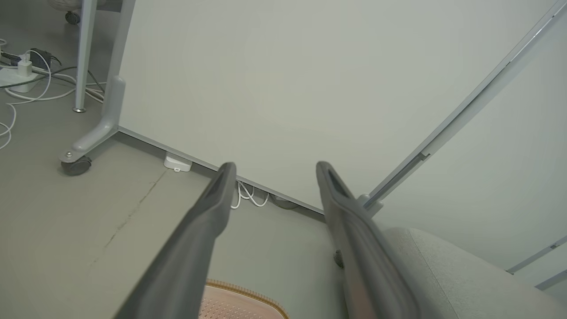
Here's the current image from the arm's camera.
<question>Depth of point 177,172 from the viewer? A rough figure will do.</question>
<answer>79 cm</answer>
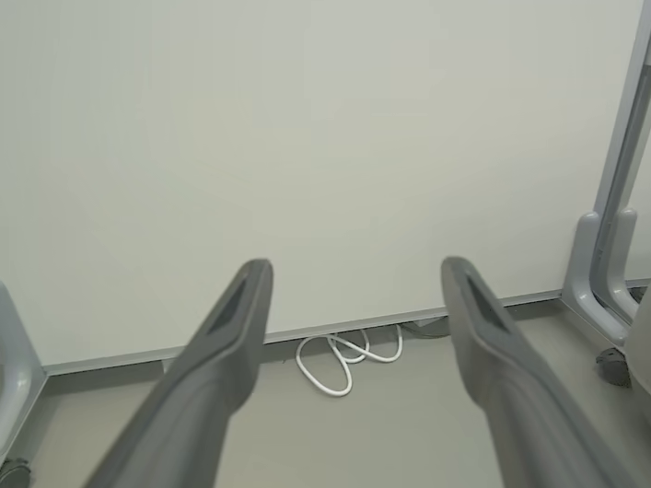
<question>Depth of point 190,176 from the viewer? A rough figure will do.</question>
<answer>63 cm</answer>
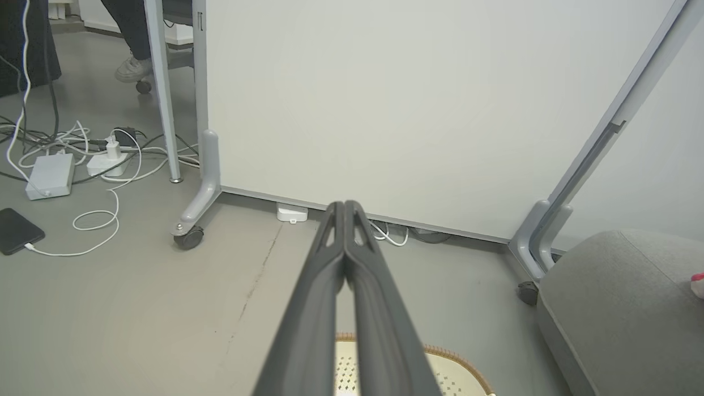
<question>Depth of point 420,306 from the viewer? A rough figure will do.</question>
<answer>70 cm</answer>
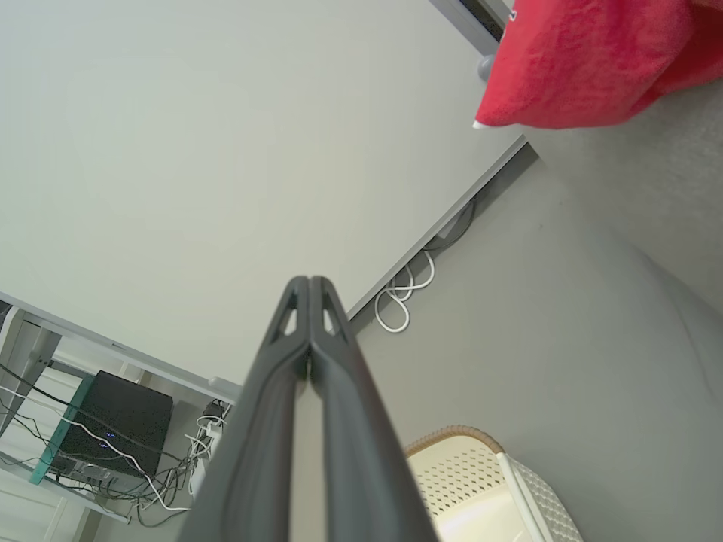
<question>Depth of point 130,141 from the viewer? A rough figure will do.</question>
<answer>60 cm</answer>
